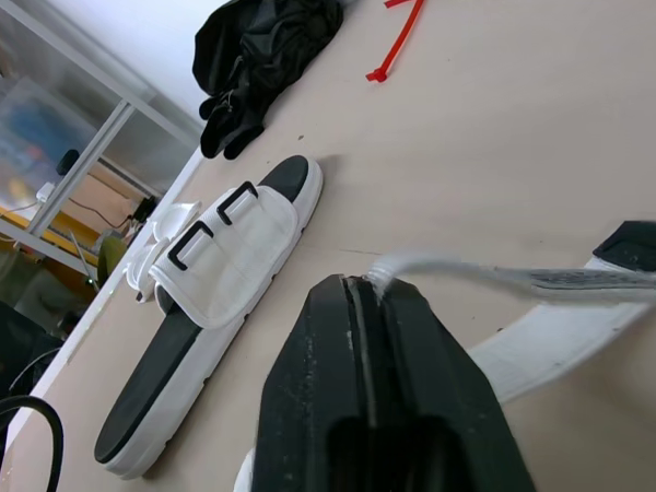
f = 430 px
Say which is more distant from the camera: the spot at pixel (312, 179) or the spot at pixel (386, 208).
Answer: the spot at pixel (312, 179)
How far is the spot at pixel (312, 179) away from the spot at pixel (253, 281)?
Answer: about 0.088 m
Which one is more in the foreground, the spot at pixel (253, 281) or the spot at pixel (389, 287)?
Answer: the spot at pixel (389, 287)
Depth of the spot at pixel (67, 41) from the viewer?
Answer: about 1.118 m
does the camera sit more than 0.16 m from the spot at pixel (255, 329)
Answer: yes
Please tell me the depth of the spot at pixel (206, 283) as seen from the camera.
Answer: about 0.277 m
